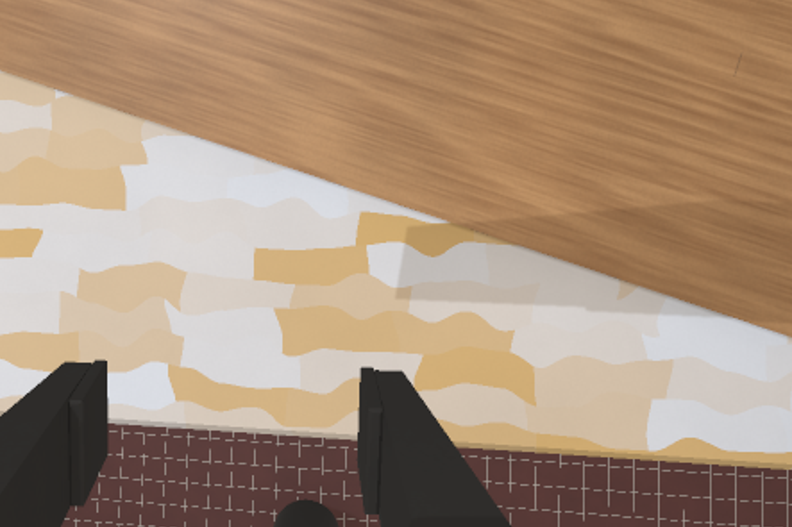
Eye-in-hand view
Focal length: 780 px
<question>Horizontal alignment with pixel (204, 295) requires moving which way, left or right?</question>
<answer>For pixel (204, 295), it's left.</answer>
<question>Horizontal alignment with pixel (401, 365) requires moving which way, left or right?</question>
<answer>For pixel (401, 365), it's right.</answer>
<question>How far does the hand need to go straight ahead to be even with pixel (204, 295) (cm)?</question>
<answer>I'd say 8 centimetres.</answer>
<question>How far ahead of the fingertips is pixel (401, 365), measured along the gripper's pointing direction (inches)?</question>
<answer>That'd be 3 inches.</answer>
